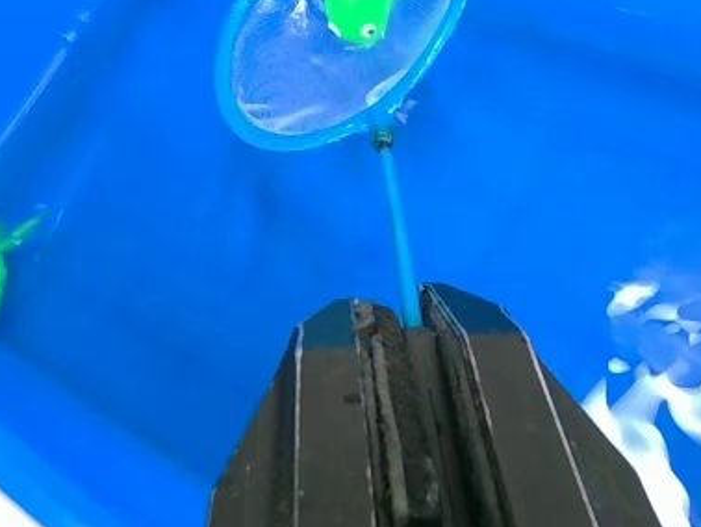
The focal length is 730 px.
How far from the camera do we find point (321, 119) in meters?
0.180

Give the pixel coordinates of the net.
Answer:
(292, 65)

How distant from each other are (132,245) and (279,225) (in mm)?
50

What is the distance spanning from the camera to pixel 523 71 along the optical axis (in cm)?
21.1

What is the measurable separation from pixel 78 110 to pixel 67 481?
0.516ft

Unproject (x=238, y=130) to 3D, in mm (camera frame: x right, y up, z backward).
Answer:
(-28, 33, -182)

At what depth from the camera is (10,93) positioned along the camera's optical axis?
0.843 ft

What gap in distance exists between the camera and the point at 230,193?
227 millimetres

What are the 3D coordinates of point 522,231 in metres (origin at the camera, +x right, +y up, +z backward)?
(0.046, 0.009, -0.197)

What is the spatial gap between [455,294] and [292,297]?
0.397 ft

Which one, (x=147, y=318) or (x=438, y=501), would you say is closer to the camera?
(x=438, y=501)

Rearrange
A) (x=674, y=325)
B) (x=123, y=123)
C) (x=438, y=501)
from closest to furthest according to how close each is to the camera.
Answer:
(x=438, y=501) < (x=674, y=325) < (x=123, y=123)

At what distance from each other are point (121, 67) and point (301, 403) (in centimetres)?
22.5

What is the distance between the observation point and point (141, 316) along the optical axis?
0.220 m

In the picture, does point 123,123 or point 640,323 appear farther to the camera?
point 123,123

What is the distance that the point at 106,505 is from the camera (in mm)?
141

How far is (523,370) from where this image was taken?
0.229ft

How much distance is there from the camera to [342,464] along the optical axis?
0.199 ft
